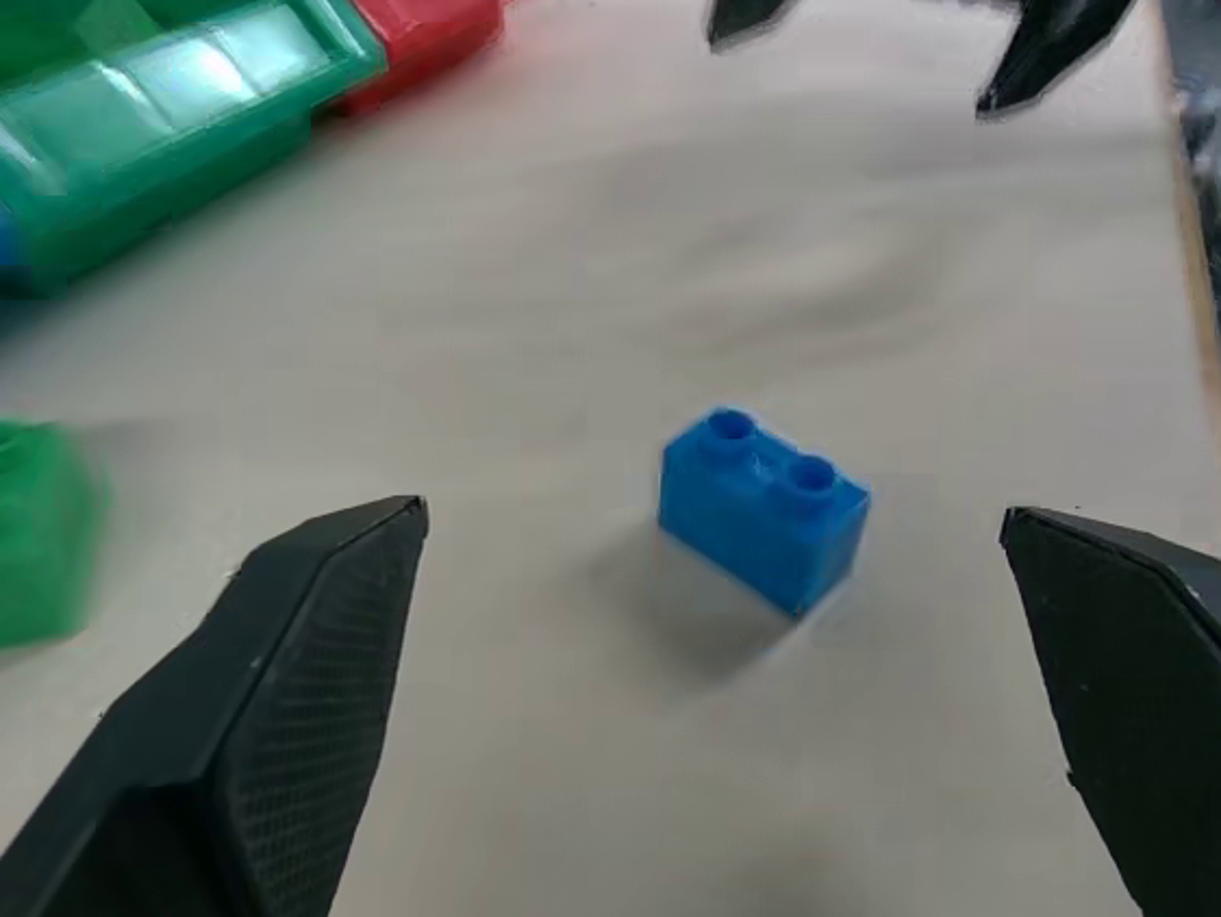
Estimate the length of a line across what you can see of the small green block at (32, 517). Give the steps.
Real size ≈ 3.5 cm
Edge pixels: (32, 424), (32, 639)
Size in pixels = 639 − 424 = 215 px
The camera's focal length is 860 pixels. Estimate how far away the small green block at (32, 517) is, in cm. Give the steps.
Depth = focal length × real size ÷ size in pixels = 860 × 3.5 ÷ 215 = 14.0 cm
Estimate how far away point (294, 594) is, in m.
0.069
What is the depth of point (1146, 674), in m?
0.073
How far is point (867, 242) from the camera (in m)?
0.235
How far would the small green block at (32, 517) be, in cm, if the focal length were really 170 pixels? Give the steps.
Depth = focal length × real size ÷ size in pixels = 170 × 3.5 ÷ 215 = 2.8 cm
